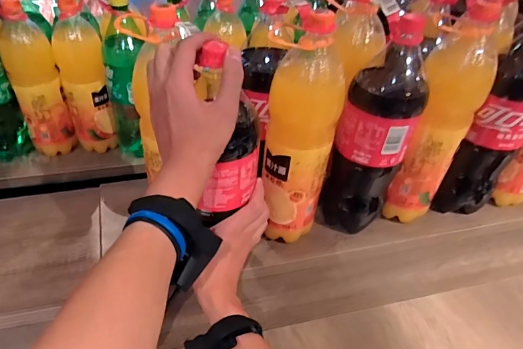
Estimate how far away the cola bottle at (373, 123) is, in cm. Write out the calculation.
Edges: (423, 15), (334, 229)
True span ≈ 34.5 cm
Apparent span = √((423 − 334)² + (229 − 15)²) = 232 px
Focal length ≈ 390 px
Distance = focal length × true span ÷ apparent span = 390 × 34.5 ÷ 232 = 58.0 cm
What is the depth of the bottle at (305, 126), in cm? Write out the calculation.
Edges: (325, 8), (285, 242)
True span ≈ 33.6 cm
Apparent span = √((325 − 285)² + (242 − 8)²) = 237 px
Distance = focal length × true span ÷ apparent span = 390 × 33.6 ÷ 237 = 55.3 cm
